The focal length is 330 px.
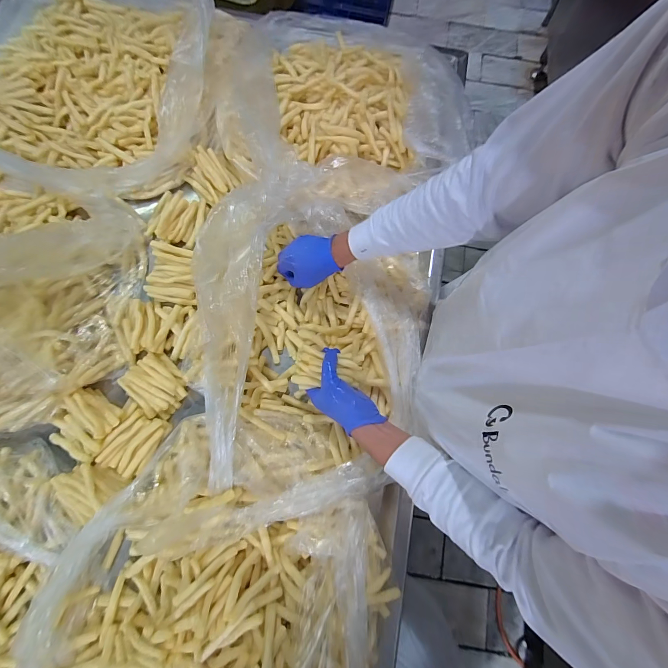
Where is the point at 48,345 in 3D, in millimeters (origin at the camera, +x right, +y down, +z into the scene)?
(-497, 21, 578)

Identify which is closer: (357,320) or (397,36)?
(357,320)

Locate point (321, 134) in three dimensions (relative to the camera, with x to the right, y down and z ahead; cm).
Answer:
(-2.6, -41.0, 68.2)

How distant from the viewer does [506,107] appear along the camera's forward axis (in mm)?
1878

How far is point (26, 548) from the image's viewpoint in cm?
51.7

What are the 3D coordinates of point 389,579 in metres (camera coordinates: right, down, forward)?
(0.091, 0.402, 0.544)

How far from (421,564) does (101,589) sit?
1229 mm

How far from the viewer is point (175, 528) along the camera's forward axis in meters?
0.502

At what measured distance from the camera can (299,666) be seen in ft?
1.460

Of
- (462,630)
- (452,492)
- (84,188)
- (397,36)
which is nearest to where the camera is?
(452,492)

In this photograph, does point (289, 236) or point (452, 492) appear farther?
point (289, 236)

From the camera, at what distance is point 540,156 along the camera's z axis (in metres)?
0.302

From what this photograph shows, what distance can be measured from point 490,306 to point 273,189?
1.329 feet

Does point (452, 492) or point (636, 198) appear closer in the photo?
point (636, 198)

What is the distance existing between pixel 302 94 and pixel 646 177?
28.40 inches

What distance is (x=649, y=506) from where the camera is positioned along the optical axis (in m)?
0.183

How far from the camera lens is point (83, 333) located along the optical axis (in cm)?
60.8

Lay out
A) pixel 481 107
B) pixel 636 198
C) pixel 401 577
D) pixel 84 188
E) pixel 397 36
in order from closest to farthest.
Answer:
pixel 636 198 → pixel 401 577 → pixel 84 188 → pixel 397 36 → pixel 481 107

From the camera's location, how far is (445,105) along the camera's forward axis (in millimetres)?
648

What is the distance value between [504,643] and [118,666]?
1.462 metres

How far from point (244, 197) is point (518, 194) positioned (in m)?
0.425

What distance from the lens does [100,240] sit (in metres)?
0.627

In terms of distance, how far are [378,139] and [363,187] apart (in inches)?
5.17
